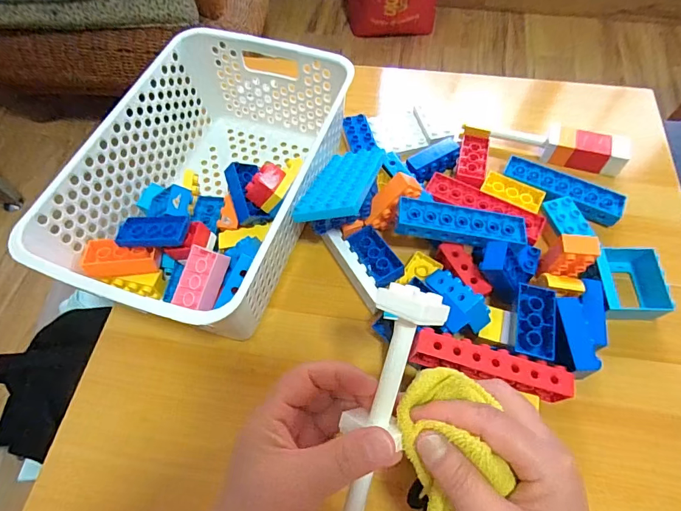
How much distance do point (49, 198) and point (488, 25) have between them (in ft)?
5.159

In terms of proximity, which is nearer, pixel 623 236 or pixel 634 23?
pixel 623 236

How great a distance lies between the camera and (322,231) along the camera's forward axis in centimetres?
41.7

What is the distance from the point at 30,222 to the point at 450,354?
0.368 metres

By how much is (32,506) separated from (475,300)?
1.349 ft

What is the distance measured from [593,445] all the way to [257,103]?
505 millimetres

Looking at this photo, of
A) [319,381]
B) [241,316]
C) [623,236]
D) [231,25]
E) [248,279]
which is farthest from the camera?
[231,25]

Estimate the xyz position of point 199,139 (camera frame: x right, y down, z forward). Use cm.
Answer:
(-18.0, -14.8, 53.0)

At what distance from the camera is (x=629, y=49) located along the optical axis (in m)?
1.431

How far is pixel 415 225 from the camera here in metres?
0.398

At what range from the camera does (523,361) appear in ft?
1.109

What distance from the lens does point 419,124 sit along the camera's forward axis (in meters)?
0.520

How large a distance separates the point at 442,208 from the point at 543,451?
24.2 centimetres

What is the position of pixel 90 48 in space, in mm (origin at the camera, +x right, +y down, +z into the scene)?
(-608, -503, 1009)

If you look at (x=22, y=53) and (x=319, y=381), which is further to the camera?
(x=22, y=53)

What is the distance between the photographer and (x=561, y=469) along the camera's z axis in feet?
0.715

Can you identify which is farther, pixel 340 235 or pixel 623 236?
pixel 623 236

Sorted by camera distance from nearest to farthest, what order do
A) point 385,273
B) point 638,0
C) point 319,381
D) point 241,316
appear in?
point 319,381, point 241,316, point 385,273, point 638,0

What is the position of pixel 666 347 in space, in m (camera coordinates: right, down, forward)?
(0.312, 0.088, 0.396)

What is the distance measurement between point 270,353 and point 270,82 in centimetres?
31.3

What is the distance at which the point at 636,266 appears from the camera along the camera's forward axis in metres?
0.422

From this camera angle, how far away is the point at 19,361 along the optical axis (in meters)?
0.539

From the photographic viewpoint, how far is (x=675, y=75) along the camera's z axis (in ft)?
4.525
